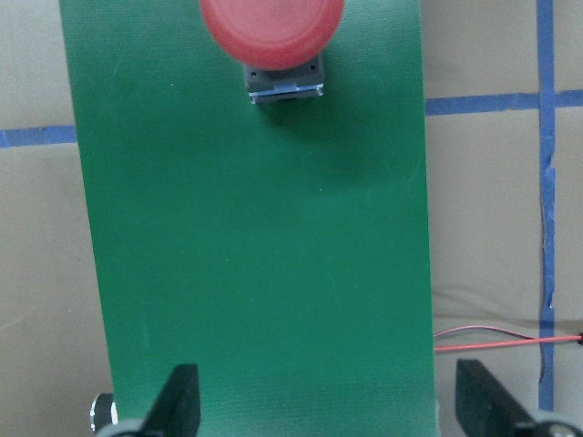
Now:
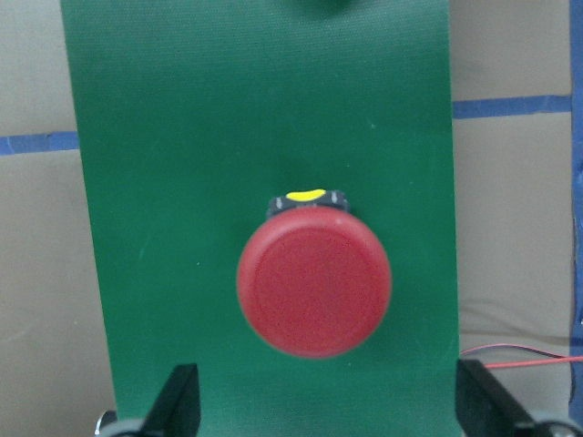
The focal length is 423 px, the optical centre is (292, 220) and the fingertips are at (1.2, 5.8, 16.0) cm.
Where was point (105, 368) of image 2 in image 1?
[101, 355]
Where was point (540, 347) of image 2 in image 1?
[512, 329]
